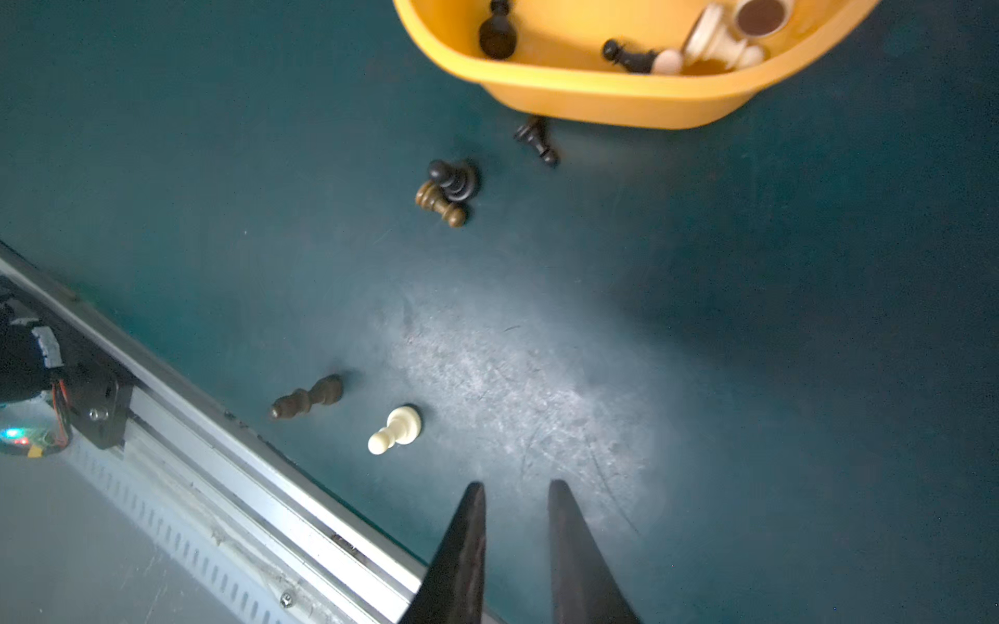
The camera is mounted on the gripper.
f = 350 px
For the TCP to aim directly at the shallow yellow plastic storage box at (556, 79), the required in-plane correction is 1.7 cm right and 9.9 cm up.
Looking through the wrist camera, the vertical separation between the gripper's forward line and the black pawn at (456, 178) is 6.2 cm up.
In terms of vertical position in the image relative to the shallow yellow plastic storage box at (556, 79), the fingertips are further down.
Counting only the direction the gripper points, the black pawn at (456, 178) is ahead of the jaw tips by 13.4 cm.
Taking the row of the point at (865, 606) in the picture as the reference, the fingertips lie above it.
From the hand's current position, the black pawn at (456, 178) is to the left.
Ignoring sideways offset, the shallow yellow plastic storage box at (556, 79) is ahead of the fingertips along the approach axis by 7.6 cm.
